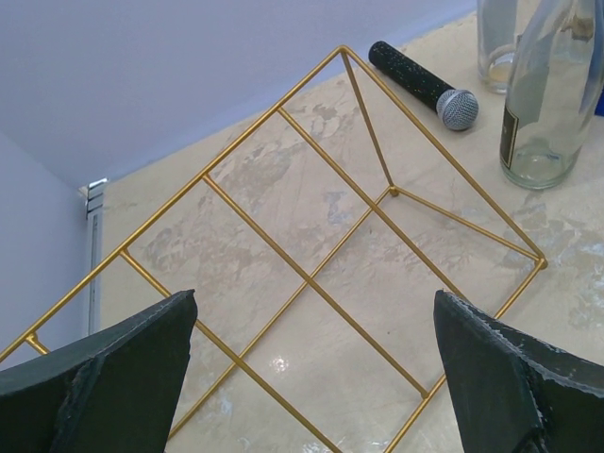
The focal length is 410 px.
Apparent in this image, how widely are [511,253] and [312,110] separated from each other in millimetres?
384

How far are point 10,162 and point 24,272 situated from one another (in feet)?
0.619

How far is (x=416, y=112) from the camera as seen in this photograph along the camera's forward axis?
1.884ft

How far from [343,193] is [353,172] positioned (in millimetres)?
38

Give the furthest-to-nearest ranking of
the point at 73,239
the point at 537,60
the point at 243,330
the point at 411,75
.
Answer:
the point at 73,239 > the point at 411,75 > the point at 243,330 > the point at 537,60

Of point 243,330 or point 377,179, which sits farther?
point 377,179

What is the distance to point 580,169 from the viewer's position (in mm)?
436

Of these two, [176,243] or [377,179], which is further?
[176,243]

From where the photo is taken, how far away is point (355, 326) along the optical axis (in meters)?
0.417

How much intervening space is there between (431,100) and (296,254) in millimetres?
275

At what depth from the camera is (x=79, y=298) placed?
62.1cm

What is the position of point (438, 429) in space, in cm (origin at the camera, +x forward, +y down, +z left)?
(34.8, 18.1, -12.2)

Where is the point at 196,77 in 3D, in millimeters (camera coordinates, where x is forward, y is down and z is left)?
(671, -240, 168)

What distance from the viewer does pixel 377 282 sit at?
17.65 inches

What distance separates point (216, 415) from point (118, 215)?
15.05 inches

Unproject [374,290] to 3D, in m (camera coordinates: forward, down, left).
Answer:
(0.445, 0.071, -0.081)

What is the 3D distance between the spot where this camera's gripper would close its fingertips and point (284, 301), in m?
0.335

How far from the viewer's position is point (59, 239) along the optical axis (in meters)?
0.665

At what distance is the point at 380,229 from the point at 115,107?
47.7 cm

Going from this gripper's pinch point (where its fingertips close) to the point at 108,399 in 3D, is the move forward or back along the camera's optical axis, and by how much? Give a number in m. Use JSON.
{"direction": "back", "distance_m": 0.056}

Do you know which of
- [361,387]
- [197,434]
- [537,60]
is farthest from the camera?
[197,434]

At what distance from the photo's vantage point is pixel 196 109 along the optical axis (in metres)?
0.709

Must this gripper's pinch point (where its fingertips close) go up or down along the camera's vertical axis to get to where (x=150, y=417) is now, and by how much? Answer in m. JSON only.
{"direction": "down", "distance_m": 0.026}

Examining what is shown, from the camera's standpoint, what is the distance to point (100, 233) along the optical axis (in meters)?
0.677

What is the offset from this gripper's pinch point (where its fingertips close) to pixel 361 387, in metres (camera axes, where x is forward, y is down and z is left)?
(0.244, 0.132, -0.054)

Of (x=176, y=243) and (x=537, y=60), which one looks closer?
(x=537, y=60)

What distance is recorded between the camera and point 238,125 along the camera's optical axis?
703 mm
